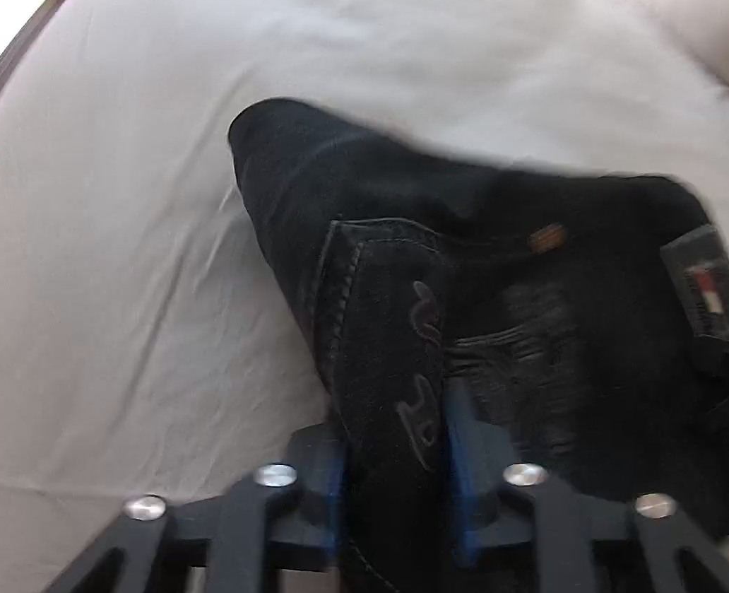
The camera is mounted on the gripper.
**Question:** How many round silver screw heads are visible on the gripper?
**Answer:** Four screw heads.

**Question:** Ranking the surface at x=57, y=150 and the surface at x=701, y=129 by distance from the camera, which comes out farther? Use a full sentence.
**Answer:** When the surface at x=57, y=150 and the surface at x=701, y=129 are compared by camera distance, the farther is the surface at x=701, y=129.

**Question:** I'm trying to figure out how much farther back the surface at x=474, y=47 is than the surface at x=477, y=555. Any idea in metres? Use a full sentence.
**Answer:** From the viewpoint, the surface at x=474, y=47 is farther than the surface at x=477, y=555 by approximately 0.289 m.

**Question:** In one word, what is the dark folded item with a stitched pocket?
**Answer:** Jeans

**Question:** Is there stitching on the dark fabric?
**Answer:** Yes, there is stitching on the dark fabric.

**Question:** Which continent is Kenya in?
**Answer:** Kenya is in Africa.

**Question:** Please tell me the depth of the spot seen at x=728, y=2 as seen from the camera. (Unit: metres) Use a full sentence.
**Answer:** The range from the camera to the spot seen at x=728, y=2 is 0.511 m.

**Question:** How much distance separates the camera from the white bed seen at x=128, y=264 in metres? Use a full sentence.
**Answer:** Judging by eye, the white bed seen at x=128, y=264 is 0.183 m from the camera.

